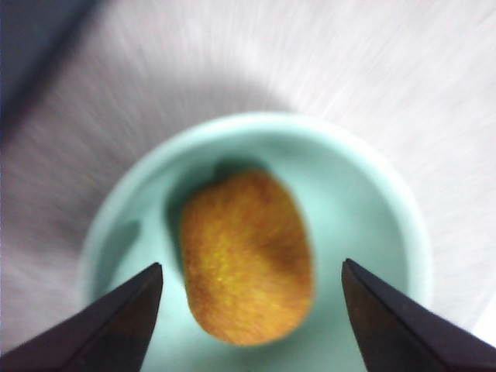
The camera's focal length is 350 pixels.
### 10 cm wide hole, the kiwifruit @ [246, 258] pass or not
Yes

